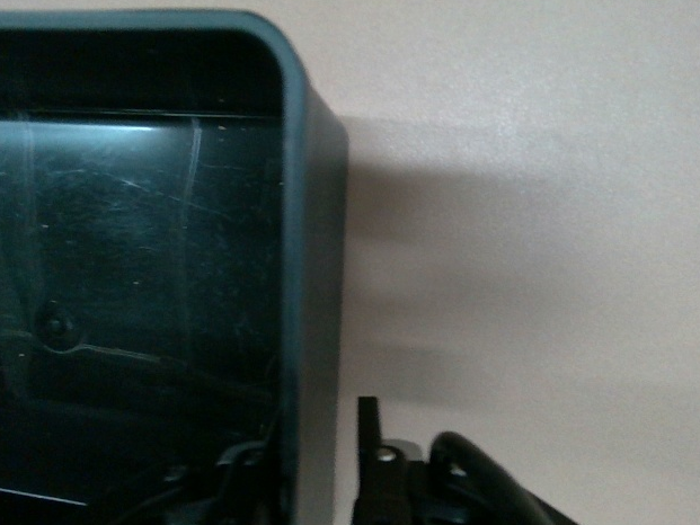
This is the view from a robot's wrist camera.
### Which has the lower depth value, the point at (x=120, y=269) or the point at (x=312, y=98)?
The point at (x=312, y=98).

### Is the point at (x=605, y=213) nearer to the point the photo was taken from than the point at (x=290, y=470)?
Nope.

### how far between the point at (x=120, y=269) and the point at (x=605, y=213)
8 inches.

